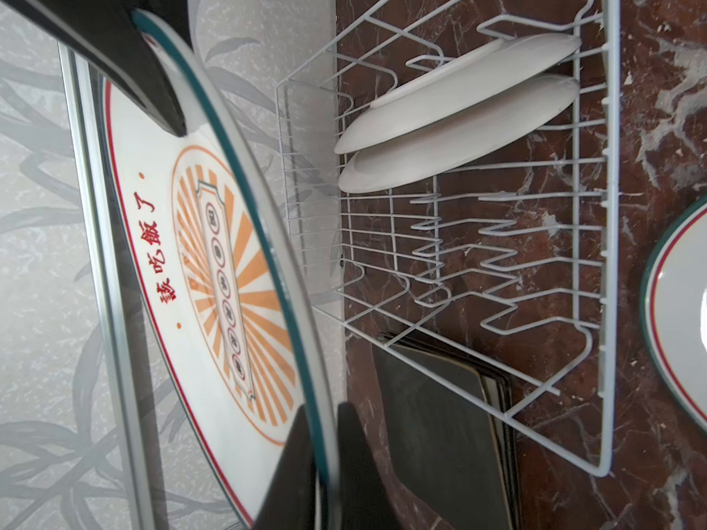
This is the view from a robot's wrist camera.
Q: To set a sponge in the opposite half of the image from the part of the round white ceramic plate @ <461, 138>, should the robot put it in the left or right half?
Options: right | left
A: left
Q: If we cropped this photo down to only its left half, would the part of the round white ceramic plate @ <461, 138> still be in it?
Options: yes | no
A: no
